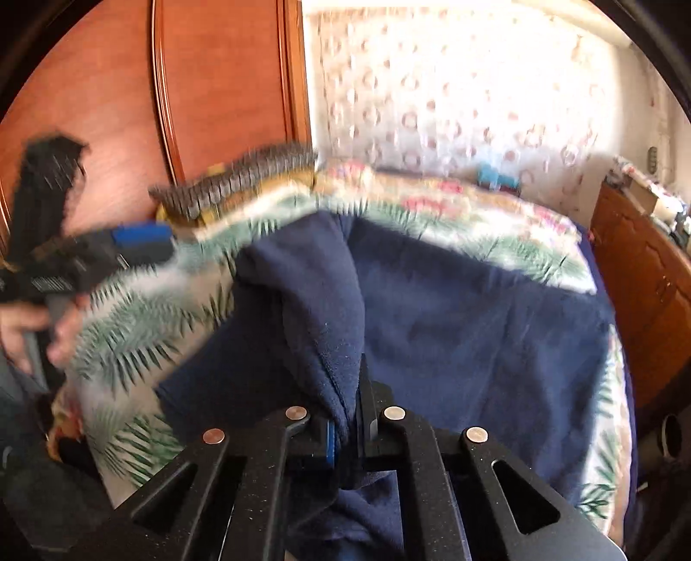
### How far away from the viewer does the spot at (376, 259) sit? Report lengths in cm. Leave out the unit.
23.4

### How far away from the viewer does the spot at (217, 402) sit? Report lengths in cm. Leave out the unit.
13.1

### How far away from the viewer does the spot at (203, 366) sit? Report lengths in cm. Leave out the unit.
15.1

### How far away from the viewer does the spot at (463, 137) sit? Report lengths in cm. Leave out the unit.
149.2

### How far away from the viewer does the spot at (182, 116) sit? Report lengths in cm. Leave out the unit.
65.7

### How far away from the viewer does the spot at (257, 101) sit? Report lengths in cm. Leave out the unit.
92.2

